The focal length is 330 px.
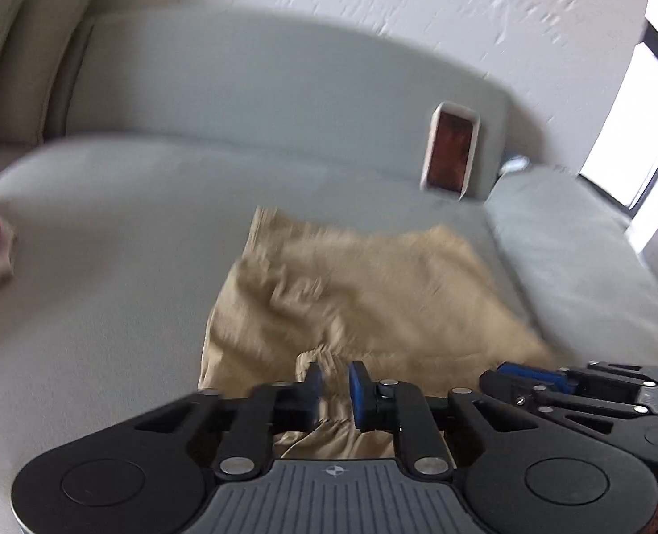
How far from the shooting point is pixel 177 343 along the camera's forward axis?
0.20 m

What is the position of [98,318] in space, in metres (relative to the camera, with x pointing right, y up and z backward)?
(-0.164, -0.033, -0.192)

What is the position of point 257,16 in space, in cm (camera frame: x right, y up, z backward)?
(-12.6, 44.0, -44.5)

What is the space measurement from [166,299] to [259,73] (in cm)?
43.3

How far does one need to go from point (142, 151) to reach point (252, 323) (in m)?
0.38

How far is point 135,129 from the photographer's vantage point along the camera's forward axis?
1.611 feet

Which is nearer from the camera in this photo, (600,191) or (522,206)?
(522,206)

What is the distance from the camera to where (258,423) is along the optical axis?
7.0 cm

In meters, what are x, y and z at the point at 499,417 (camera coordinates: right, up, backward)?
(0.044, -0.038, -0.071)

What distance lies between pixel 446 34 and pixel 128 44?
62.2 cm

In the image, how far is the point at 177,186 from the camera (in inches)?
13.87

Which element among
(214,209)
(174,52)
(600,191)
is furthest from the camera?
(600,191)

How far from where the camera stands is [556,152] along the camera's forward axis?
0.65 metres

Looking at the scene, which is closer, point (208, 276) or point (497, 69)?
point (208, 276)

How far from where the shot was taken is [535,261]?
0.39m

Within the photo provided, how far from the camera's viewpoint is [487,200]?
53.9cm

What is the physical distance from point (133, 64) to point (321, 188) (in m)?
0.45

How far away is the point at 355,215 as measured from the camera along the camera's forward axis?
0.39 m

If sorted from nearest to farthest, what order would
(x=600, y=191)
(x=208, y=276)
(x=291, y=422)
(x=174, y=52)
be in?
(x=291, y=422)
(x=208, y=276)
(x=174, y=52)
(x=600, y=191)

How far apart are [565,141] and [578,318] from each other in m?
0.58

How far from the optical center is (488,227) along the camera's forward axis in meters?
0.48

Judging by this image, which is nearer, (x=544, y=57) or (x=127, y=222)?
(x=127, y=222)

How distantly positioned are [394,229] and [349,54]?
33.0 cm
